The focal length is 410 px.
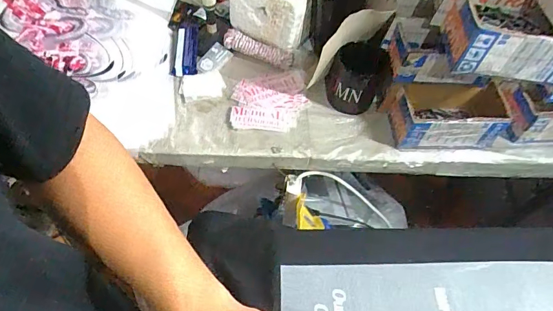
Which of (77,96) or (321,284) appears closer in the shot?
(77,96)

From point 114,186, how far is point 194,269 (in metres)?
0.100

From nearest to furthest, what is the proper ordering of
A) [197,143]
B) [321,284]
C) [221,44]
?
[321,284] → [197,143] → [221,44]

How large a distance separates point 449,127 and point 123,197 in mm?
502

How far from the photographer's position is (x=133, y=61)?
0.755 metres

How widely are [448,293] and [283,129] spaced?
364 mm

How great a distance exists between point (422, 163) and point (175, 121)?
420 millimetres

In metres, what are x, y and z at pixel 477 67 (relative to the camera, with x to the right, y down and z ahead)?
(0.264, -0.116, 0.557)

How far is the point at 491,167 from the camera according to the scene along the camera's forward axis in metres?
0.717

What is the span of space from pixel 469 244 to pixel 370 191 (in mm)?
424

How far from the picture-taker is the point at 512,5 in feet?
1.877

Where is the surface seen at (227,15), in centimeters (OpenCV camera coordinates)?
(-10.0, -28.6, 83.2)

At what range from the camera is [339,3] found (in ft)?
2.476

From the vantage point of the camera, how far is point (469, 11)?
21.58 inches

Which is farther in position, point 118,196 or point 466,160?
point 466,160

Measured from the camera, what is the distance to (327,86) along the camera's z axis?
0.730 meters

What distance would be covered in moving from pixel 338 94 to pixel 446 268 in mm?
356

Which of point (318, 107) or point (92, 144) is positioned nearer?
point (92, 144)

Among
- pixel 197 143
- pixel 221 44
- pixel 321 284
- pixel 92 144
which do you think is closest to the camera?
pixel 92 144

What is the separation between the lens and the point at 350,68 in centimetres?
71.3

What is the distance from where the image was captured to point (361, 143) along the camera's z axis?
0.704 m

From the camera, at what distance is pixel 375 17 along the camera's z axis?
633mm

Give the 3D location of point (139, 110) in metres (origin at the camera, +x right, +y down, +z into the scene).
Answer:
(-0.238, -0.077, 0.696)
